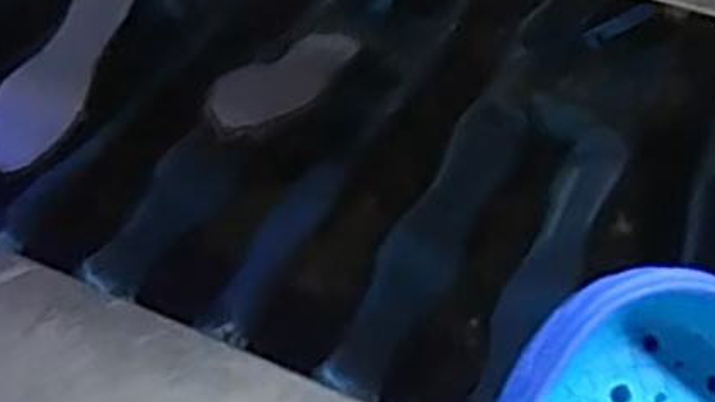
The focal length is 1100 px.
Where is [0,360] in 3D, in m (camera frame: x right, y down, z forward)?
(-0.227, 0.101, 0.696)

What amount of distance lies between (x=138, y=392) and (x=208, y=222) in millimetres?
260

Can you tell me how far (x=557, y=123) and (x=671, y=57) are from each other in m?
0.16

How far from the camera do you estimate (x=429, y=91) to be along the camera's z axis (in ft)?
3.26

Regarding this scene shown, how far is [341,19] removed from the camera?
40.72 inches

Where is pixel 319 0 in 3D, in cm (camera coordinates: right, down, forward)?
(-3.8, -19.6, 107.2)

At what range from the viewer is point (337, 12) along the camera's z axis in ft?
3.42

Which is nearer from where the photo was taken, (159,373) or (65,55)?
(159,373)

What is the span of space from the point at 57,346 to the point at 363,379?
0.21 m

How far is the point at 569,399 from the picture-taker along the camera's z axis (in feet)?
1.08

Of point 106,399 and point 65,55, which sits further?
point 65,55

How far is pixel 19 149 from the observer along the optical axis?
2.926 ft

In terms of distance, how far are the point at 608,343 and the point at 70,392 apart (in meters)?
0.43

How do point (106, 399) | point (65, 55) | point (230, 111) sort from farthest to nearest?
point (65, 55) → point (230, 111) → point (106, 399)

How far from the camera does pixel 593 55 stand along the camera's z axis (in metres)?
1.04

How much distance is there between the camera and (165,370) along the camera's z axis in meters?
0.70

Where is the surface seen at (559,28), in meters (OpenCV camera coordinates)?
(0.194, -0.167, 1.071)

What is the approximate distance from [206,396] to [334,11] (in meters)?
0.48

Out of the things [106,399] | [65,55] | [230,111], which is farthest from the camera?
[65,55]

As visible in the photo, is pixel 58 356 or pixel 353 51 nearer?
pixel 58 356

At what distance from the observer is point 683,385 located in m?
0.34

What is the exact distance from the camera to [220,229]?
0.95 meters

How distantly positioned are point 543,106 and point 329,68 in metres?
0.20
